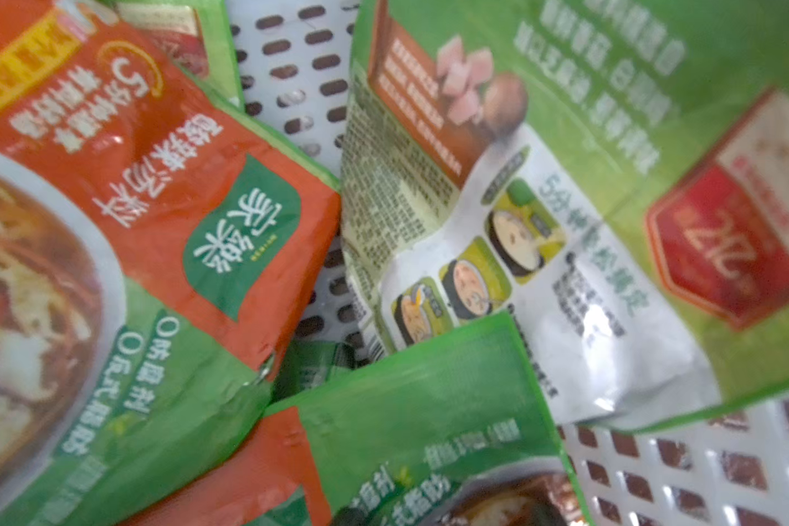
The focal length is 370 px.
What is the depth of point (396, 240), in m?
0.103
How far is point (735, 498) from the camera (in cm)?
7.2
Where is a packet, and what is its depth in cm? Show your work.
Pixel: (122, 228)
Endpoints: (126, 24), (126, 516)
Apparent size = 516 - 24 = 492 px
Physical size ≈ 12.7 cm
Depth = focal length * physical size / apparent size = 370 * 12.7 / 492 = 9.6 cm
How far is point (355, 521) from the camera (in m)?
0.082
